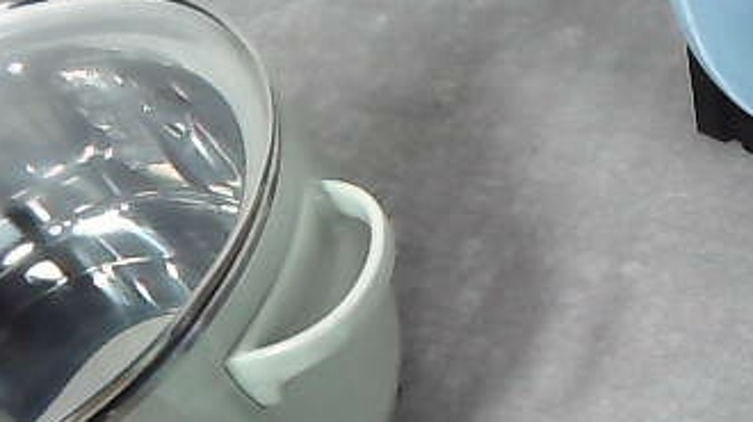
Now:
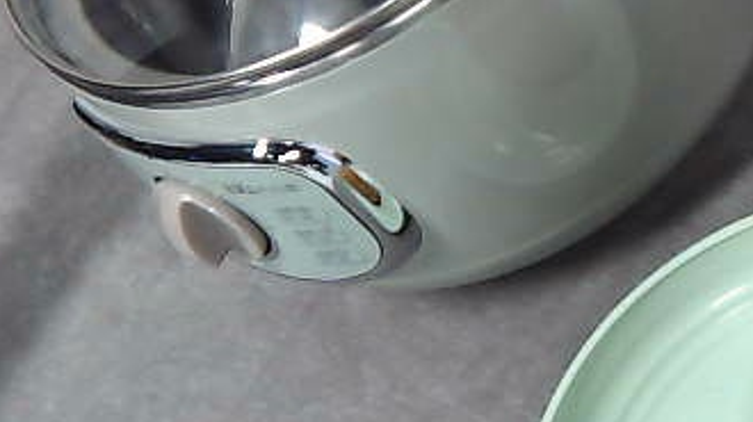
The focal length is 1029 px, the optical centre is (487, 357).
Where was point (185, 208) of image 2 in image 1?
out of view
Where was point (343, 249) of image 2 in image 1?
out of view
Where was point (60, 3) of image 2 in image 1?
out of view
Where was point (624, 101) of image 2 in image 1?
out of view
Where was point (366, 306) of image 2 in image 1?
out of view
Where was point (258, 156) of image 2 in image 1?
out of view
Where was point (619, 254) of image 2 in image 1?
out of view
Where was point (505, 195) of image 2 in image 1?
out of view
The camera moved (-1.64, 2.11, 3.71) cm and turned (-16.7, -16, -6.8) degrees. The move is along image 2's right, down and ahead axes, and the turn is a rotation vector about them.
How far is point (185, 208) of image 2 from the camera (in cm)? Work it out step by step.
Same point in image 1: out of view, so can't triangulate
Estimated depth: about 31.5 cm
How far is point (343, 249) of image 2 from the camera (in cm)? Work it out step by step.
Same point in image 1: out of view, so can't triangulate
Estimated depth: about 32.0 cm
